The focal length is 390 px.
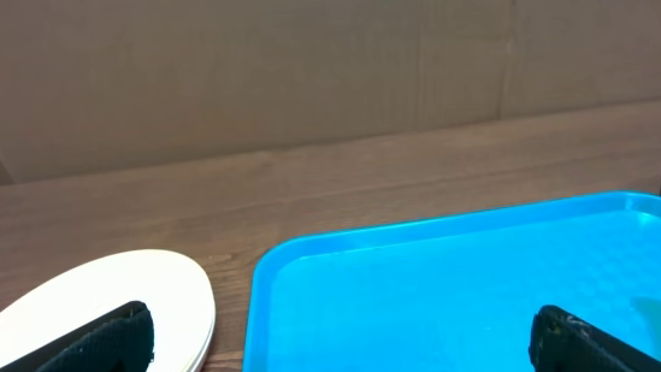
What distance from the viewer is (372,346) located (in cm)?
28.3

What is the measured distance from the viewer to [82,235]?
45.8 cm

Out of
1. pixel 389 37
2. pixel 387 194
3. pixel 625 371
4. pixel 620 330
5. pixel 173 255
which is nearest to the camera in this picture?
pixel 625 371

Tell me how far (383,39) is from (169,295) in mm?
429

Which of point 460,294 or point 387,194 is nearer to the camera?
point 460,294

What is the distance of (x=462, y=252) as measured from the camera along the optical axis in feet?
1.181

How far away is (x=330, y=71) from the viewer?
1.871 feet

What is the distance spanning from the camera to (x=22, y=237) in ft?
1.542

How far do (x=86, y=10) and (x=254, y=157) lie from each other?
0.938 feet

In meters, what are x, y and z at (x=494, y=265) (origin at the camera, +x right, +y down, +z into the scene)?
(0.145, 0.070, 0.340)

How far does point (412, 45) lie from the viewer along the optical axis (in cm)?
56.2

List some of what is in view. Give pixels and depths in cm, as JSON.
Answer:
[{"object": "cardboard wall", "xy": [318, 51], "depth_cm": 55.4}]

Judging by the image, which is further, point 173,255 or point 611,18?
point 611,18

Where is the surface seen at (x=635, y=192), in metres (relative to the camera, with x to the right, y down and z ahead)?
(0.311, 0.006, 0.386)

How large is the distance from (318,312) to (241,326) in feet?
0.205

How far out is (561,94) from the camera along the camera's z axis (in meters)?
0.628

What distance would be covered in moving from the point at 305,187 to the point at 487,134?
11.53 inches

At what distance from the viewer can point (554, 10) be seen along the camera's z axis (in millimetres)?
560
